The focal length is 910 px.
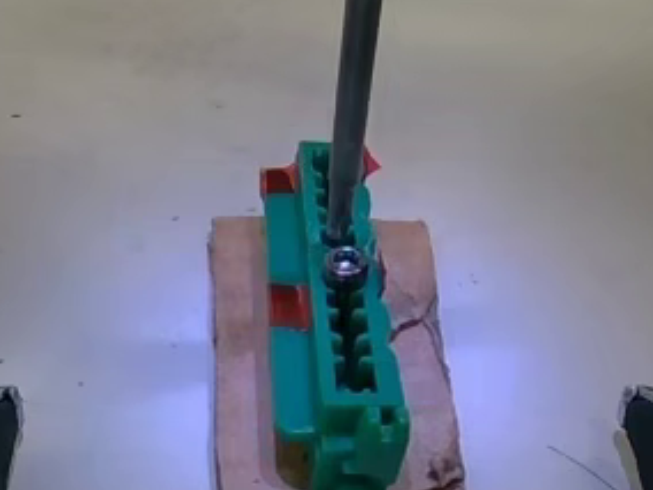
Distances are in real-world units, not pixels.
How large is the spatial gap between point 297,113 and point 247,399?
0.064m

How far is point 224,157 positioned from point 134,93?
24 mm

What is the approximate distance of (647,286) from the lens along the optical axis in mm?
126

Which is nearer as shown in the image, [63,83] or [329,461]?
[329,461]

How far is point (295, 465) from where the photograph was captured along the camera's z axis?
3.66 inches

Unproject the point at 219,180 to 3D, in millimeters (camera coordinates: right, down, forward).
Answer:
(-16, -10, 139)

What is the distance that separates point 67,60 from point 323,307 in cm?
8.9

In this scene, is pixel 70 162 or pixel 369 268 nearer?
pixel 369 268

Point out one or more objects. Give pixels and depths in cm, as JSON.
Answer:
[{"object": "small green toothed block", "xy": [339, 346], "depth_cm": 9.5}]

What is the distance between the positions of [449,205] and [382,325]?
44 millimetres

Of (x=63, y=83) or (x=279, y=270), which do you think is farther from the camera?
(x=63, y=83)

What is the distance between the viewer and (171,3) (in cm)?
17.8

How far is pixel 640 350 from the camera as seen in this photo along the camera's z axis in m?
0.117

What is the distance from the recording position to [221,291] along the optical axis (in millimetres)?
113

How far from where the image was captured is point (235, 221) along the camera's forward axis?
0.399 ft

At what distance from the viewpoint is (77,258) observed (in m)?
0.124

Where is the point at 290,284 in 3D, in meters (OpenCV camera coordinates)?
(-0.004, 0.004, 0.104)

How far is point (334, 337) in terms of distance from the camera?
0.310 feet
